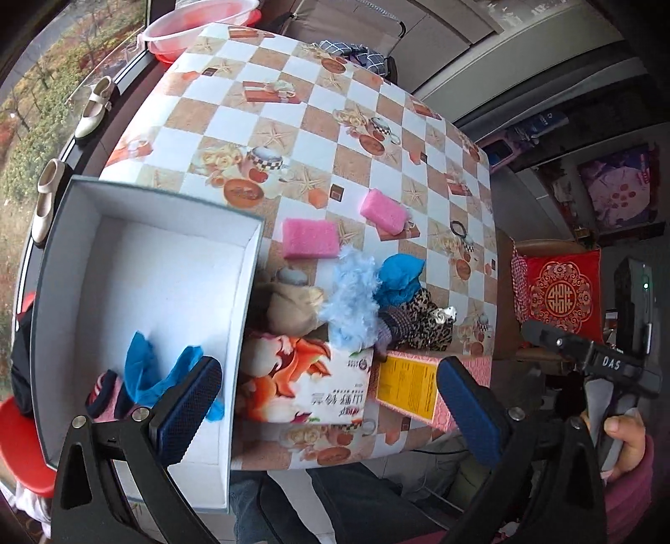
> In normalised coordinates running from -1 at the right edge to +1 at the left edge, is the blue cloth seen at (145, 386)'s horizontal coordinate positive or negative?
Positive.
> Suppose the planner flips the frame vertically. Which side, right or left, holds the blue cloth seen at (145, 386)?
Left.
